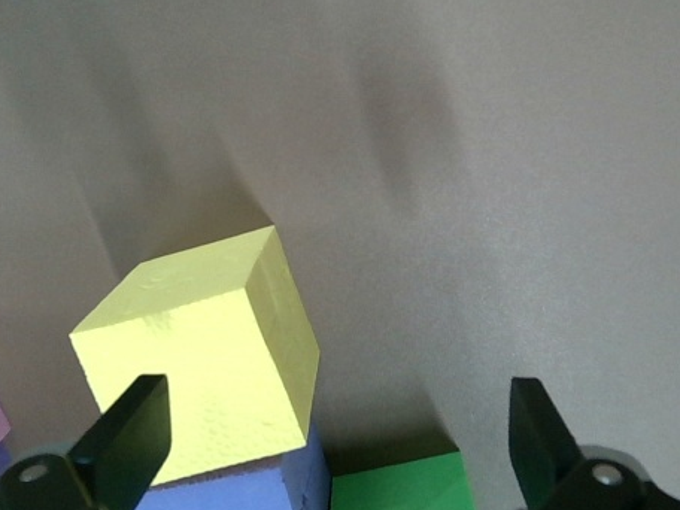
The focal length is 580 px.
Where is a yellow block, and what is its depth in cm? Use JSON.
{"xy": [211, 318], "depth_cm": 17.6}
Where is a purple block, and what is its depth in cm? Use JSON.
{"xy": [273, 498], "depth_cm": 19.4}
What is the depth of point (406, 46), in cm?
21.6
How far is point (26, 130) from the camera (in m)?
0.223
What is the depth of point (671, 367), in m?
0.250
